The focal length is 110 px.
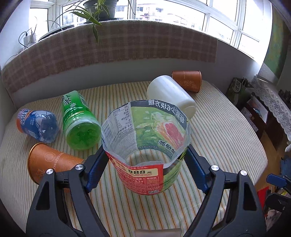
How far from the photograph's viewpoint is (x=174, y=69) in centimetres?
40.1

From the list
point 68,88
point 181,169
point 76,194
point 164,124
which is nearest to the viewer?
point 76,194

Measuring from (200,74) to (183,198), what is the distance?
0.305 metres

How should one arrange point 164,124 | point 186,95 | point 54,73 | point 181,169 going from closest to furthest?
point 164,124, point 181,169, point 186,95, point 54,73

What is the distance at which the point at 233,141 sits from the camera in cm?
20.8

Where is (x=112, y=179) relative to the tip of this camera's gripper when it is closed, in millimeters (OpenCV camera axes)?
(-52, 65, 18)

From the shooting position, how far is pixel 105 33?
0.241m

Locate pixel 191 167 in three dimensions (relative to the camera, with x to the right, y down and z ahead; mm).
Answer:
(41, 47, 88)

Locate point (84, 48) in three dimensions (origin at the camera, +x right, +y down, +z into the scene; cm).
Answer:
(-18.1, -19.7, 25.1)

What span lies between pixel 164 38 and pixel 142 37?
0.249 ft

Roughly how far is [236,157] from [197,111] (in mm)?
157

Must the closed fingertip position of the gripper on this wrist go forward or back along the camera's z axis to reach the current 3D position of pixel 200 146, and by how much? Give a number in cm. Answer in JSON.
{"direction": "forward", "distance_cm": 7.1}

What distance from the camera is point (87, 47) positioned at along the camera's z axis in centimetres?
25.2

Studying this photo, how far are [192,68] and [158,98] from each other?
0.309 metres

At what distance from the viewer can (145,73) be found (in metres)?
0.377

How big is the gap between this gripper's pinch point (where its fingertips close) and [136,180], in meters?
0.058

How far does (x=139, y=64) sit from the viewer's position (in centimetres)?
35.0

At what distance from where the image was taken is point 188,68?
0.413 metres

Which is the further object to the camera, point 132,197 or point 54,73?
point 54,73

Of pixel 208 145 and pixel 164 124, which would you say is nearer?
pixel 164 124

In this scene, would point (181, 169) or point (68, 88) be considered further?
point (68, 88)

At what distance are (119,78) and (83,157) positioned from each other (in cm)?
28.2

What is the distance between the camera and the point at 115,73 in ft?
1.138

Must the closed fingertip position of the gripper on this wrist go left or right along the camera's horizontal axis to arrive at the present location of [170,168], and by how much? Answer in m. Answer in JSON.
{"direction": "right", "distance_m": 0.018}

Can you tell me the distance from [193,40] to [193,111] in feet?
1.011

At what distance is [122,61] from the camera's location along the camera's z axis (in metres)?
0.326

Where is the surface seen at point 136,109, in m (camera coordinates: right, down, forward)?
(-0.010, -0.006, 0.119)
